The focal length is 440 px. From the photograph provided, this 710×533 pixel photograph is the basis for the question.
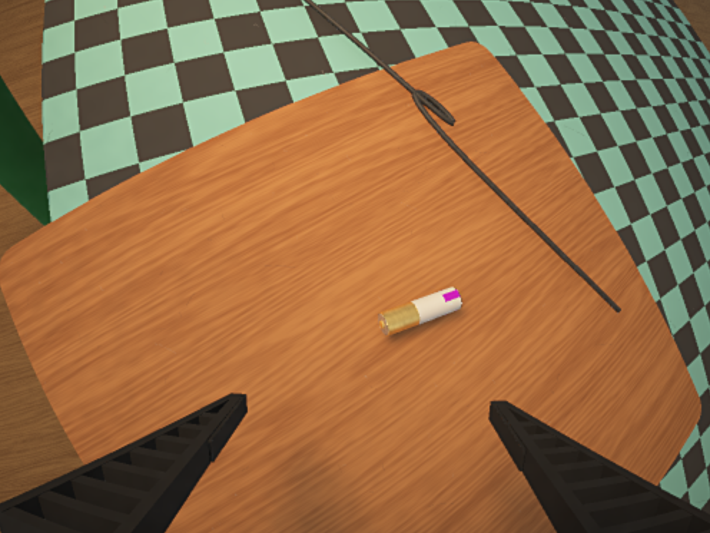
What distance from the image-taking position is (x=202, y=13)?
0.28 m

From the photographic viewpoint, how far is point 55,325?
0.21 m

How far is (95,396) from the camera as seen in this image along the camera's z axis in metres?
0.21

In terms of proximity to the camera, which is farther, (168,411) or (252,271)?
(252,271)

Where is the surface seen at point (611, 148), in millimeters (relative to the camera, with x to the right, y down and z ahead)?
(238, -108, 355)

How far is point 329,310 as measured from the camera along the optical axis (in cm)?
25.2

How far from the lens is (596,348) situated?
293mm

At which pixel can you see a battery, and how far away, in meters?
[418, 311], 0.250 meters

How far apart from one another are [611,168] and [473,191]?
161 mm

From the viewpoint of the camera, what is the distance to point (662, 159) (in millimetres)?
376

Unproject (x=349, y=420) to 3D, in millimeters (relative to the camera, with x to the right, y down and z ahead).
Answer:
(-3, 86, 239)

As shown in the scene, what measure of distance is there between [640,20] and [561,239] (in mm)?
420

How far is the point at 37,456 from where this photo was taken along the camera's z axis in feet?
2.19

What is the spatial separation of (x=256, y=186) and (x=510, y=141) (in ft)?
0.64

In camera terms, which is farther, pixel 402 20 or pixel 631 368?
pixel 402 20

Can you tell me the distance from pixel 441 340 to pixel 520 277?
0.248ft

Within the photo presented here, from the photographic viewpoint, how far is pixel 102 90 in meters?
0.25
